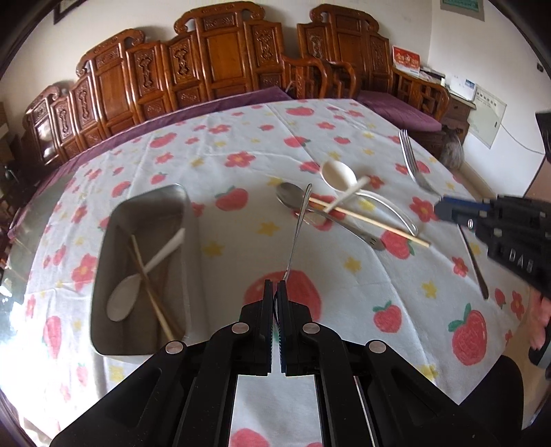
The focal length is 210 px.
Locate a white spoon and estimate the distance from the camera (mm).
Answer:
[125,297], 193 mm

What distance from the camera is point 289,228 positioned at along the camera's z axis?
0.877 feet

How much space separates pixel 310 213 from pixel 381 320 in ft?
0.535

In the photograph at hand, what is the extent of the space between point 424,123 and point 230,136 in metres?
0.977

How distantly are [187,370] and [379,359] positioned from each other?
69mm

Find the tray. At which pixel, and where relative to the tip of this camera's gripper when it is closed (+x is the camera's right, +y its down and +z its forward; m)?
(152, 198), offset (-0.170, -0.084, 0.124)

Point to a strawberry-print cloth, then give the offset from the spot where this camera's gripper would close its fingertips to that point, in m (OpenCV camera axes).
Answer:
(241, 154), offset (-0.064, -0.187, 0.251)

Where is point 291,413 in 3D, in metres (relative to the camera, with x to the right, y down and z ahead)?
(0.014, 0.162, 0.140)

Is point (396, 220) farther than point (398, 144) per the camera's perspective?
No

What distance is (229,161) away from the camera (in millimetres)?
369

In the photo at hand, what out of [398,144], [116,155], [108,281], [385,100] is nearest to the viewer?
[108,281]

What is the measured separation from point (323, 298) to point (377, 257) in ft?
0.284

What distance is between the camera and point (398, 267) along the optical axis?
0.224m

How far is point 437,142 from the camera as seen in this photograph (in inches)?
34.22

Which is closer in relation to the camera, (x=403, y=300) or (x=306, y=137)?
(x=403, y=300)

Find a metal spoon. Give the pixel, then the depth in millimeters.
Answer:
(297,230), 261 millimeters

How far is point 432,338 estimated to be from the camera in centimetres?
16.5

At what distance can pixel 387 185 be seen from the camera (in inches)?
12.42

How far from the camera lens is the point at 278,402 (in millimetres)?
147

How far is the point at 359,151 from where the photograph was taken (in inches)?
14.94

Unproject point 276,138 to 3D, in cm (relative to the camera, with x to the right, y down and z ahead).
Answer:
(0.3, -20.4, 41.7)
